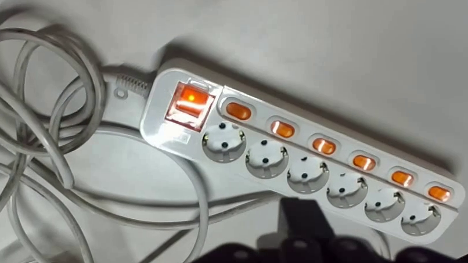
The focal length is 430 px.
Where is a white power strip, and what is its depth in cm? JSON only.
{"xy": [215, 121], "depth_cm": 36.7}
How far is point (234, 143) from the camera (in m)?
0.39
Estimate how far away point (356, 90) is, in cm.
39.3
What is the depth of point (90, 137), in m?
0.39
